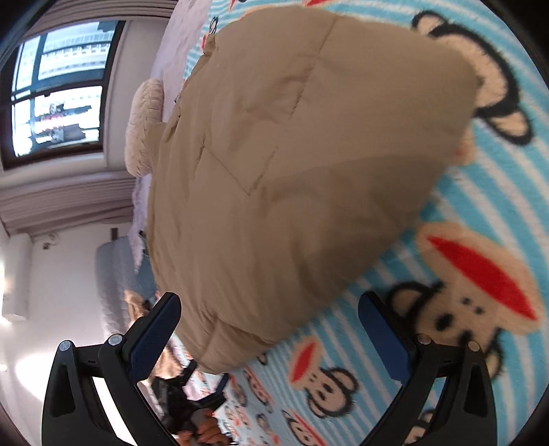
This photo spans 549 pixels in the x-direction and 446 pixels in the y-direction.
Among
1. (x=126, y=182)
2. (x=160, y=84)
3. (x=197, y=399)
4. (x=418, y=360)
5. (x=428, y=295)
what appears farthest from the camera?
(x=126, y=182)

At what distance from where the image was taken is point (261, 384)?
0.234 metres

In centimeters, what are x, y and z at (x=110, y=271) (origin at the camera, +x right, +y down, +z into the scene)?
(-131.3, 30.8, 136.5)

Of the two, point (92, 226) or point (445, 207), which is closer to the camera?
point (445, 207)

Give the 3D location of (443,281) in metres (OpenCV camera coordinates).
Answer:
(0.079, 0.021, 0.070)

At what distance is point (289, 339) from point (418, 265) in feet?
0.426

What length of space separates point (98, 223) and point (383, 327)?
2645 millimetres

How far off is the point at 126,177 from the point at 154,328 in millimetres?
2097

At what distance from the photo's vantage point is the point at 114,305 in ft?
3.987

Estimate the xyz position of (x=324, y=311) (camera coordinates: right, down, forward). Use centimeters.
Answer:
(3.8, 5.3, 13.4)

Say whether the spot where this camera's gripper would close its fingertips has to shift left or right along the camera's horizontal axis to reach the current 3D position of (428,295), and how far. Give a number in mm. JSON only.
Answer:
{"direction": "right", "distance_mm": 74}

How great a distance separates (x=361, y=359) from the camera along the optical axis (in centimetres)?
11.0

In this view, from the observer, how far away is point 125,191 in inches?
66.78

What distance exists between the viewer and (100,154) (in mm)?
1401

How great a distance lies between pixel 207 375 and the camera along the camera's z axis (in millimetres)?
536

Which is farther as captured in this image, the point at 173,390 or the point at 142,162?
the point at 142,162

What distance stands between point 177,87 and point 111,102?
149.9 cm

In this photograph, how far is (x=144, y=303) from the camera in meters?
1.085

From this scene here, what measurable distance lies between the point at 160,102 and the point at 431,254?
0.730 m

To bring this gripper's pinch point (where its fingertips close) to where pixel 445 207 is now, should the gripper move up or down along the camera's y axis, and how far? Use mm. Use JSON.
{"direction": "up", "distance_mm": 48}

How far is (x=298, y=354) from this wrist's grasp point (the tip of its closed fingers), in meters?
0.079

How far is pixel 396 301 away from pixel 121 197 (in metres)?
2.262

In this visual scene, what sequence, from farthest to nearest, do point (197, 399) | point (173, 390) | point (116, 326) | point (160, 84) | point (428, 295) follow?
point (116, 326) → point (197, 399) → point (160, 84) → point (173, 390) → point (428, 295)

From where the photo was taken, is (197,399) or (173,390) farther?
(197,399)

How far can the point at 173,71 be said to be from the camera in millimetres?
388

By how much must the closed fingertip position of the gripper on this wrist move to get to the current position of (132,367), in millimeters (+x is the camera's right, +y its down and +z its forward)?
(-53, 13, -74)

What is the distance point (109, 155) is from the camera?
144.1cm
